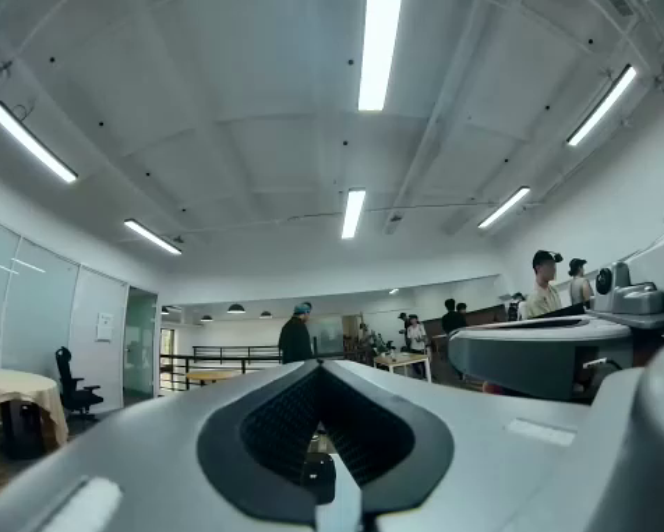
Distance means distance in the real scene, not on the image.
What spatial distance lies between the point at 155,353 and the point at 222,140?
450.9 centimetres

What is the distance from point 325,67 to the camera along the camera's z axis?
158.6cm

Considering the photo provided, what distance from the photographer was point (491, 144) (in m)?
2.358

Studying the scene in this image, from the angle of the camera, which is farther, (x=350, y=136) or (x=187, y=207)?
(x=187, y=207)

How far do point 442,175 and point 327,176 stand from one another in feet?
6.073

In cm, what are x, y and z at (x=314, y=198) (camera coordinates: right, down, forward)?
(-30.3, -118.9, 360.3)

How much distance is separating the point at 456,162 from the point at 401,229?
2077 mm

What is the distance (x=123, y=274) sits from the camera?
9.505ft

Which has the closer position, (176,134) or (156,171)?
(176,134)

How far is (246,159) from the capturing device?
8.596ft

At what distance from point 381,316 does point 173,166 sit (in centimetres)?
561.1

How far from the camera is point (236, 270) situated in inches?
170.82

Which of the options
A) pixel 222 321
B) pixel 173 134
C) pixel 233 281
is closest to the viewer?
pixel 173 134

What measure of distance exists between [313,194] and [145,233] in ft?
8.943

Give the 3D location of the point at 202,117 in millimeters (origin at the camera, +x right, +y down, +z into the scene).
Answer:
(-1473, -1715, 1858)

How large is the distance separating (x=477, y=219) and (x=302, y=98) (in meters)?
4.510

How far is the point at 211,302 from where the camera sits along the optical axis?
13.555 feet

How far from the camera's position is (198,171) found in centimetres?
262.0

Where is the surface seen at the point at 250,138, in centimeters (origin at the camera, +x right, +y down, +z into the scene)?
(-102.7, -162.6, 231.0)

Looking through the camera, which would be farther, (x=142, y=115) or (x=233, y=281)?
(x=233, y=281)

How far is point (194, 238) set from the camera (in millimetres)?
4095

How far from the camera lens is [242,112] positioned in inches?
76.49

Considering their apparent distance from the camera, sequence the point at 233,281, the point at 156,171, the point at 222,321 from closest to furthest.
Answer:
the point at 156,171 → the point at 233,281 → the point at 222,321
